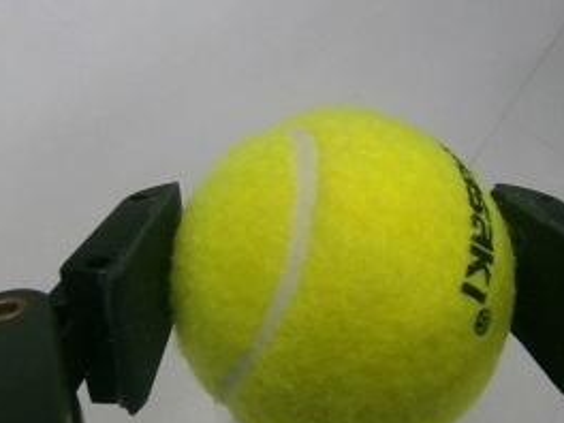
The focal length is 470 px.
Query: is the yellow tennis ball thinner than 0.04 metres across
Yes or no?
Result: No
